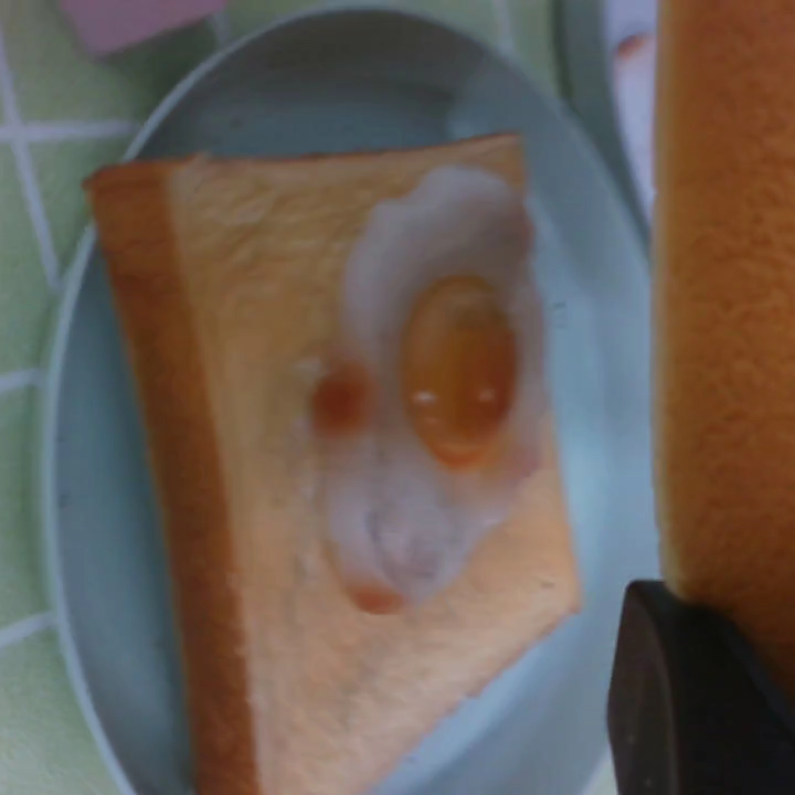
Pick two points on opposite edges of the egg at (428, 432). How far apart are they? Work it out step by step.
Real size ≈ 7.9 cm
Edge pixels: (421, 182), (433, 593)
Apparent size = √((433 - 421)² + (593 - 182)²) = 411 px
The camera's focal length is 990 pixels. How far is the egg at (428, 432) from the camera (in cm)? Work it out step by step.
Depth = focal length × real size / apparent size = 990 × 7.9 / 411 = 19.0 cm
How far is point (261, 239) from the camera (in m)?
0.155
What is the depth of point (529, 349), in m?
0.220
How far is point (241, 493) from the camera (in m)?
0.155
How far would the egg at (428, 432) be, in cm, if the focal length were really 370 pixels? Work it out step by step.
Depth = focal length × real size / apparent size = 370 × 7.9 / 411 = 7.1 cm
